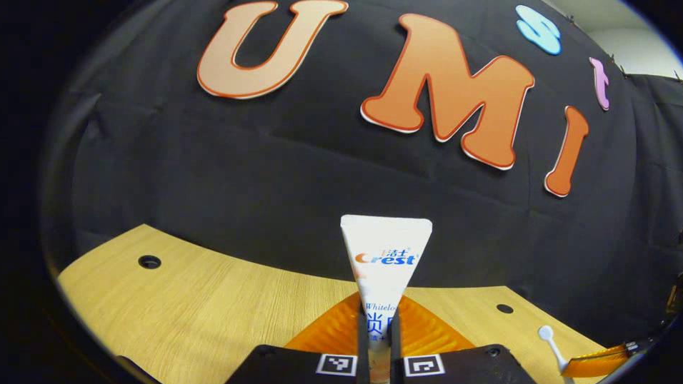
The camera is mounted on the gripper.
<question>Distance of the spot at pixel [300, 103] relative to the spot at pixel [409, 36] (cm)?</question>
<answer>About 28.3 centimetres</answer>
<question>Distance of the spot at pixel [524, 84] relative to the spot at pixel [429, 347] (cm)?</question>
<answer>About 64.8 centimetres</answer>
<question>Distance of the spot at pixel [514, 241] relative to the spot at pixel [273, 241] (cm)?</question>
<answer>About 60.7 centimetres</answer>
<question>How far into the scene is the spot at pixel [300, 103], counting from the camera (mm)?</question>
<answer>About 393 millimetres</answer>
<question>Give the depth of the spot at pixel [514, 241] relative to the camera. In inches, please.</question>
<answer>About 18.5 inches</answer>
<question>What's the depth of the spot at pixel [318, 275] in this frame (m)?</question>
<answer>About 0.490 metres</answer>
